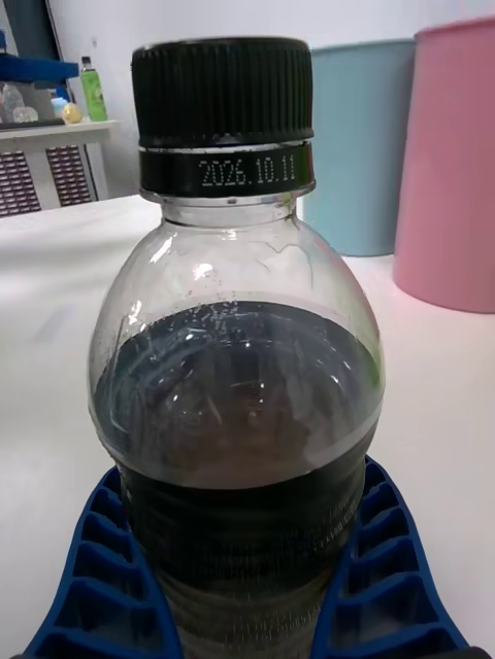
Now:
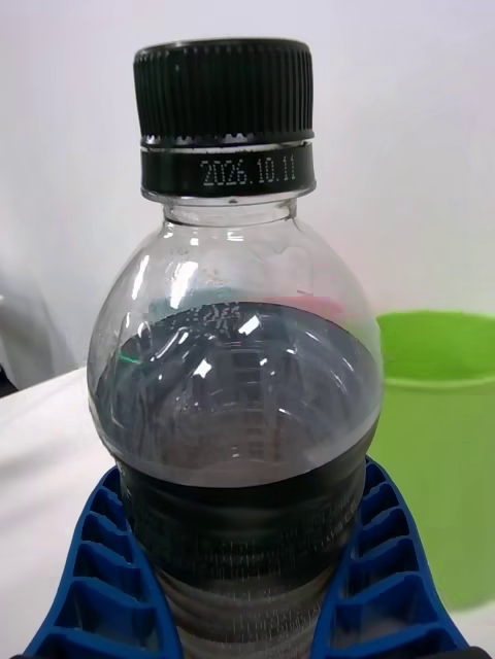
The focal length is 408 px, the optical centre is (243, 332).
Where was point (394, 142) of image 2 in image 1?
out of view
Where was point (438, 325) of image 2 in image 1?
out of view
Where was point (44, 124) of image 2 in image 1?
out of view
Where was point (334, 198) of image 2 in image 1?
out of view
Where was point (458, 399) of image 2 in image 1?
out of view
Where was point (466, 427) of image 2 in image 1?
out of view
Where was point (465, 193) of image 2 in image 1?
out of view
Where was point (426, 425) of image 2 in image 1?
out of view
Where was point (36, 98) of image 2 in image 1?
out of view
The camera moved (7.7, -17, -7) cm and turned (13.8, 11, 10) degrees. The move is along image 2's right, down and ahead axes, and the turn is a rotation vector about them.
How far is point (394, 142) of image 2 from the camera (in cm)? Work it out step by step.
Match in image 1: out of view, so can't triangulate
Depth by eye ~ 40.0 cm
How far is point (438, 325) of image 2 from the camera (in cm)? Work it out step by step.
Match in image 1: out of view, so can't triangulate
Depth by eye ~ 40.1 cm
